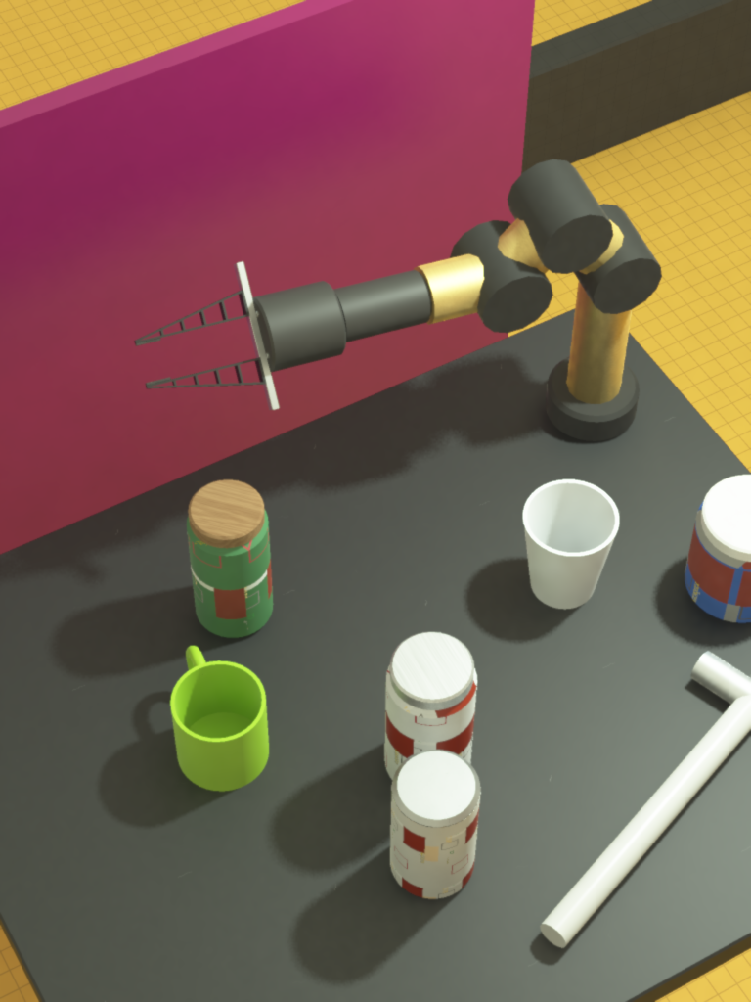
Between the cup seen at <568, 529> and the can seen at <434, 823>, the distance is 0.36 metres.
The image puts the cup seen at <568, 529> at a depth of 1.83 metres.
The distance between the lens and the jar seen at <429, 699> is 1.59 metres.
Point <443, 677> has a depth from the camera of 1.61 metres.
